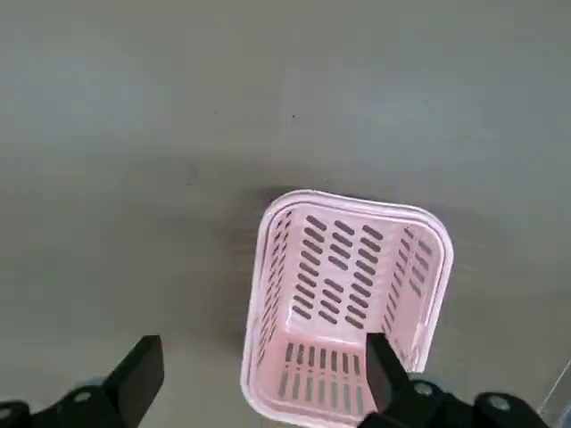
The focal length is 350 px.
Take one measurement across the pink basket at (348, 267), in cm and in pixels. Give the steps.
Physical size ≈ 19.7 cm
Edges: (250, 299), (434, 328)
Size in pixels = sqrt((434 - 250)^2 + (328 - 299)^2) = 186 px
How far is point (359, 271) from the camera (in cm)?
51.4
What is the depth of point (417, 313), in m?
0.382
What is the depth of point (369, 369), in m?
0.133
